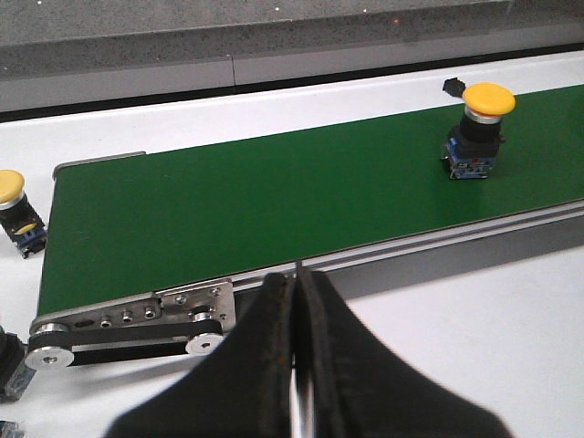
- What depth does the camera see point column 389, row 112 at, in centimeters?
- roughly 56.8 cm
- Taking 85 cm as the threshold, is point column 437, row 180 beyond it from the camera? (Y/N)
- N
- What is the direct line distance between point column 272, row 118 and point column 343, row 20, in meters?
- roughly 0.146 m
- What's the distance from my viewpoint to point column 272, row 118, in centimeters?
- roughly 55.7 cm
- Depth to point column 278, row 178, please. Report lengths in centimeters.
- roughly 38.4 cm
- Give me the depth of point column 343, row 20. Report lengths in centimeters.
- roughly 54.8 cm
